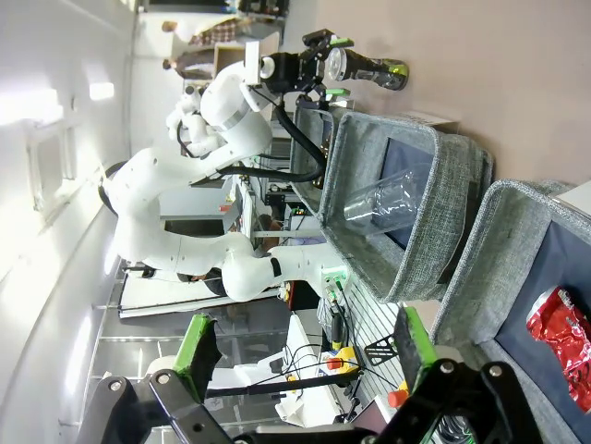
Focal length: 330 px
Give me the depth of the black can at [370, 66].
About 49.1 centimeters

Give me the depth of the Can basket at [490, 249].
About 31.5 centimeters

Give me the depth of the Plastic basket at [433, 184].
About 33.2 centimeters

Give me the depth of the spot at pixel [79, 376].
About 275.1 centimeters

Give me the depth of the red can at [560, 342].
About 22.0 centimeters

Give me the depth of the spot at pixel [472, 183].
About 34.6 centimeters

